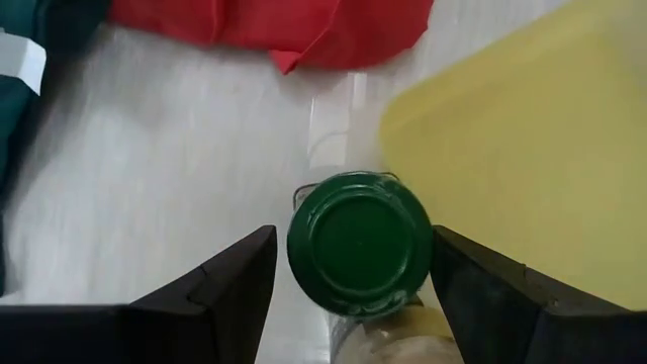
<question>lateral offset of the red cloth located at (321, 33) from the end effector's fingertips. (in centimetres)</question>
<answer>1.2 centimetres to the left</answer>
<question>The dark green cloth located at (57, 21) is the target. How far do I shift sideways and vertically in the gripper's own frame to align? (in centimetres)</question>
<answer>15.6 centimetres to the left / 7.9 centimetres up</answer>
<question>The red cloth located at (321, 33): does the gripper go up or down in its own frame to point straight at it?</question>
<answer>up</answer>
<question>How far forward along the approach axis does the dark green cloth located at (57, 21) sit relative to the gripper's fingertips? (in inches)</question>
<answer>approx. 3.9 inches</answer>
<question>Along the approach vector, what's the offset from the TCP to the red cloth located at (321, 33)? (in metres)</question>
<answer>approx. 0.079 metres</answer>
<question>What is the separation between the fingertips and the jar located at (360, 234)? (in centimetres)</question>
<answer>approx. 1.6 centimetres</answer>
